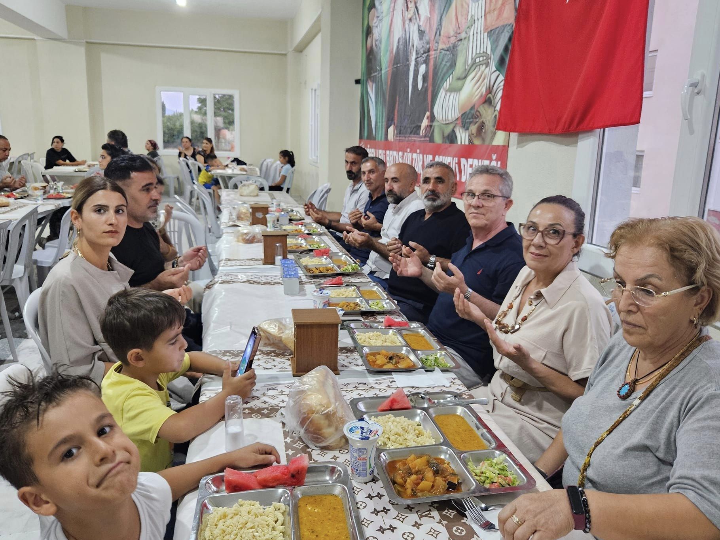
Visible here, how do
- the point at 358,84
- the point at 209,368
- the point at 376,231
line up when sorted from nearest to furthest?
the point at 209,368, the point at 376,231, the point at 358,84

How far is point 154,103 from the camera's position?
11501 millimetres

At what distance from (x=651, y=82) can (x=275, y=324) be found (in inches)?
74.5

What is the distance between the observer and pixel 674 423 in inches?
42.0

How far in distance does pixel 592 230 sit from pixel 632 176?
0.35 meters

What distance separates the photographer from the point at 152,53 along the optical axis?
11.2 meters

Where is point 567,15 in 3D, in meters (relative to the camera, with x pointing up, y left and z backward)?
(1.22, -1.00, -2.41)

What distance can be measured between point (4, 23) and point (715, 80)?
1308 centimetres

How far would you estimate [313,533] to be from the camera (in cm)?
99

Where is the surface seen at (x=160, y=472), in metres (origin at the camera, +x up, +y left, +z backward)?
(-0.45, 0.45, -1.13)

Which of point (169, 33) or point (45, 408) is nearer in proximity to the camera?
point (45, 408)

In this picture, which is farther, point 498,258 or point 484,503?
point 498,258

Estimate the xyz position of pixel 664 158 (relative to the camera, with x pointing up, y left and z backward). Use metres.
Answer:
(0.47, -1.28, -2.13)

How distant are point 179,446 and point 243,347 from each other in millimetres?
393

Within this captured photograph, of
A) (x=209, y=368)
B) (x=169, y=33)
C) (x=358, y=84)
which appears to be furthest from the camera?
(x=169, y=33)

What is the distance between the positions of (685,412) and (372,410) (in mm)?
742

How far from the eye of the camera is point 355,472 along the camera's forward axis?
1.13 m

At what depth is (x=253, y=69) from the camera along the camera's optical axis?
468 inches

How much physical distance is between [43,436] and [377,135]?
561 cm

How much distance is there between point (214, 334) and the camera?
1966 millimetres

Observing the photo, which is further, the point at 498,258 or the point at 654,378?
the point at 498,258

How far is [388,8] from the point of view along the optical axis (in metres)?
5.56

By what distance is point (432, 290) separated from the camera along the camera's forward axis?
2.87 m
